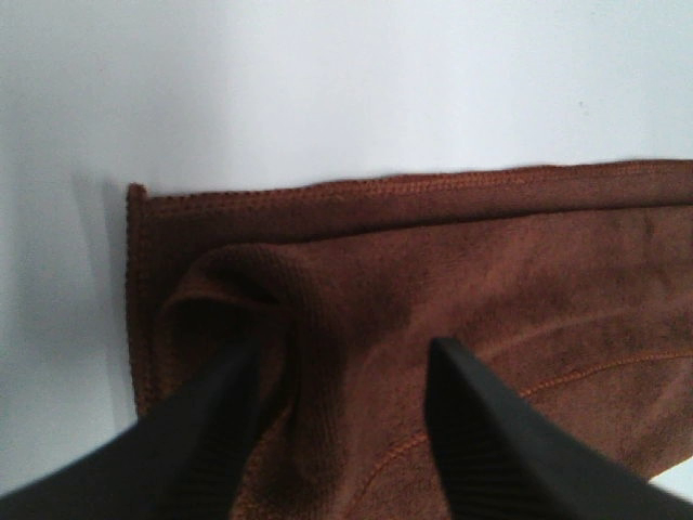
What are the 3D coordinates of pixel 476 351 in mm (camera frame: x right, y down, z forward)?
(48, 41, 192)

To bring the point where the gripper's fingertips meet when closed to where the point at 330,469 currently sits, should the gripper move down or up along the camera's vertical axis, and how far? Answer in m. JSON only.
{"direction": "down", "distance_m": 0.023}

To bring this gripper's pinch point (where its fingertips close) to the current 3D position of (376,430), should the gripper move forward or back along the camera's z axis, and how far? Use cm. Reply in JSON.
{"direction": "forward", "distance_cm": 4.1}

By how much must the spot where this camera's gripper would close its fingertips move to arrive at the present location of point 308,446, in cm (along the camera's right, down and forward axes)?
(-0.9, 1.8, 0.6)

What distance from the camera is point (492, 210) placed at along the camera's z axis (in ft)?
0.644

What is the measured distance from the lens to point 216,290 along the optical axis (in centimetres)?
12.8

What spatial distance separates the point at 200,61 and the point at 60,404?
0.093 meters

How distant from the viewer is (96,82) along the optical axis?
0.430 ft

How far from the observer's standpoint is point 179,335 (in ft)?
0.436

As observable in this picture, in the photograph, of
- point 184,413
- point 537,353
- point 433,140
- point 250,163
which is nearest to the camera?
point 184,413

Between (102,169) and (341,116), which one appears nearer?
(102,169)

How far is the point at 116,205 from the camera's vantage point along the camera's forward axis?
13.4 centimetres

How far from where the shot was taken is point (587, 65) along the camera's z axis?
22.0 centimetres

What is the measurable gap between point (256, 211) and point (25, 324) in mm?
62

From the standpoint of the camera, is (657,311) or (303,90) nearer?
(303,90)

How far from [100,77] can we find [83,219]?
0.035 meters

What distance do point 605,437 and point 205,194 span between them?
0.199m

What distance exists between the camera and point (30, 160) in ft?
0.409

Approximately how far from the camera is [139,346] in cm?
13.4

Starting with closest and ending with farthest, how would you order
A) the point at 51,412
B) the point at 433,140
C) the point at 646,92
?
the point at 51,412 < the point at 433,140 < the point at 646,92

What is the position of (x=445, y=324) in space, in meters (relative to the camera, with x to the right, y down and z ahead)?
(0.035, 0.030, 0.183)

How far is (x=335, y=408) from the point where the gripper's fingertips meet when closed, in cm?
1.1

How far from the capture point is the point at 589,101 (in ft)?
0.726

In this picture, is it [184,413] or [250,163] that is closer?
[184,413]

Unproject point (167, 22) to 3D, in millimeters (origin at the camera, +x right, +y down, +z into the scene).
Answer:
(-46, -55, 139)

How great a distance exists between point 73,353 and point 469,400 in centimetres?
9.5
